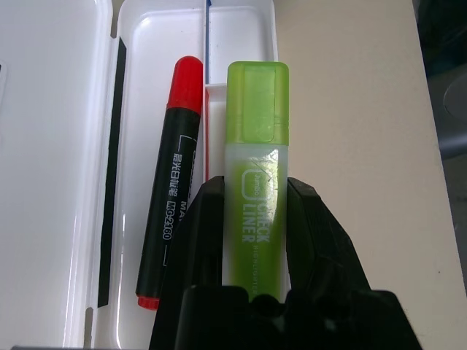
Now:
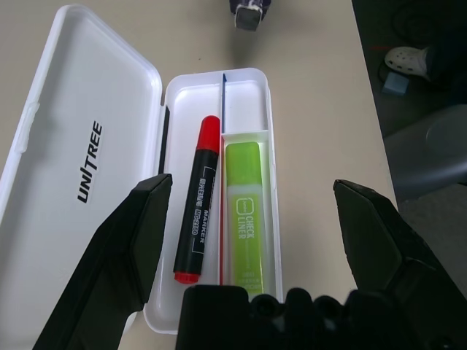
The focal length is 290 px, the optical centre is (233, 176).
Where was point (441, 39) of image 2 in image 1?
out of view
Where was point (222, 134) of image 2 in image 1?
[206, 86]
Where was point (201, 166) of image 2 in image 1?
[176, 135]
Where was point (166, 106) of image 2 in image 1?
[119, 39]
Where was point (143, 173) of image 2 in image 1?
[86, 142]
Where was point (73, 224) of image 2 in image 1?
out of view
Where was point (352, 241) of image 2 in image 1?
on the gripper
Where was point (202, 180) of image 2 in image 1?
[177, 156]
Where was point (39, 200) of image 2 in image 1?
out of view
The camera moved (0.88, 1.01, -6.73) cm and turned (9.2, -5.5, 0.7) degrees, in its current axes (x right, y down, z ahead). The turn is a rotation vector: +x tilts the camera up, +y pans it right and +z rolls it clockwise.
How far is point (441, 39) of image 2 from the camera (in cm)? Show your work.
Match in image 1: out of view, so can't triangulate
Estimated depth ≈ 105.9 cm
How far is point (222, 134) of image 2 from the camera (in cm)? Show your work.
Match in image 1: (206, 86)
Lens distortion: small
With the camera's turn undone = (206, 86) rotated by (-9.2, 5.5, -0.7) degrees = (234, 135)
Shift in x = 234 − 222 = 12 px
Pixels from centre = 234 − 233 = 1 px
Depth = (focal length × move right − pixels from centre × move ahead) ÷ shift = (290 × 0.88 − 1 × (-6.73)) ÷ 12 = (255.2 − (-6.73)) ÷ 12 = 261.93 ÷ 12 = 21.8 cm
